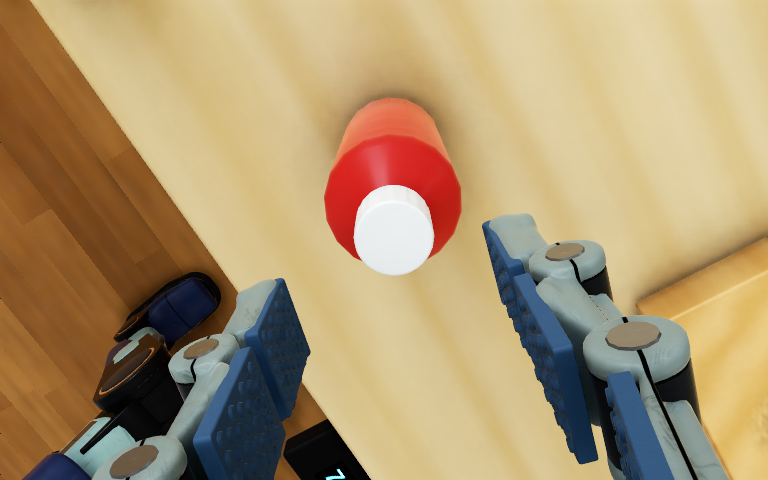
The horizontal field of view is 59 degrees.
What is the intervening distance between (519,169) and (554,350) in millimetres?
296

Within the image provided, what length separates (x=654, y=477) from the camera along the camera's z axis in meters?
0.080

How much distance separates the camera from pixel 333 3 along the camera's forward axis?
0.370m

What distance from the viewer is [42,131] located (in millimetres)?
1156

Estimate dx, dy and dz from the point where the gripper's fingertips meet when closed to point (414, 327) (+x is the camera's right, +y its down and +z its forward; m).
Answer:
(0.017, 0.035, 0.262)

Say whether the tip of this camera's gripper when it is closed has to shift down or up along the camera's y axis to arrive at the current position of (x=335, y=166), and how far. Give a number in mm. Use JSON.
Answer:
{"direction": "up", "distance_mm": 49}

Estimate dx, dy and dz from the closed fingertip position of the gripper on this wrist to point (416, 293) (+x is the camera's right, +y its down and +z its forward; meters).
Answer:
(0.018, 0.013, 0.254)

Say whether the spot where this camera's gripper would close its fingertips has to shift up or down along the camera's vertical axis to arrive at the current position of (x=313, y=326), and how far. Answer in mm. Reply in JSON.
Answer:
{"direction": "down", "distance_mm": 34}

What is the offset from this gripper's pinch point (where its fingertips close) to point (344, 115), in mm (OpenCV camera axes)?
(-25, -91, 220)

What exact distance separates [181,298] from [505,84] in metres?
0.935

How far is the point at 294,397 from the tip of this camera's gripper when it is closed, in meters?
0.031

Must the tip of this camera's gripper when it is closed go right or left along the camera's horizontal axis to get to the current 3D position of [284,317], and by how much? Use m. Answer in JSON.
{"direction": "left", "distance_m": 0.028}

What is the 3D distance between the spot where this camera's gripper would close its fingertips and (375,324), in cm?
26.3

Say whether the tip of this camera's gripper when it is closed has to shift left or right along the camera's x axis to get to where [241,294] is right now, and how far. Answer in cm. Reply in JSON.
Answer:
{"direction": "left", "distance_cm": 4.1}

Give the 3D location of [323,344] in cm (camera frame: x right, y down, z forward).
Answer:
(-3.9, 6.7, 43.5)

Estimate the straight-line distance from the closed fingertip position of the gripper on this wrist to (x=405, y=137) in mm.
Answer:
112

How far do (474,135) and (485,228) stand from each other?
222 mm

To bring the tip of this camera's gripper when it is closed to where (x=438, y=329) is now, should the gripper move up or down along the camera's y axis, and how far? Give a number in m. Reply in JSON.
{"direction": "down", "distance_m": 0.036}

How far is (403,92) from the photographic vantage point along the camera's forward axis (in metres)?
0.385

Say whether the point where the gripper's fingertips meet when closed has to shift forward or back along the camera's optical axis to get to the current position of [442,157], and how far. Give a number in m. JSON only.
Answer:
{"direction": "forward", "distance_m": 0.096}
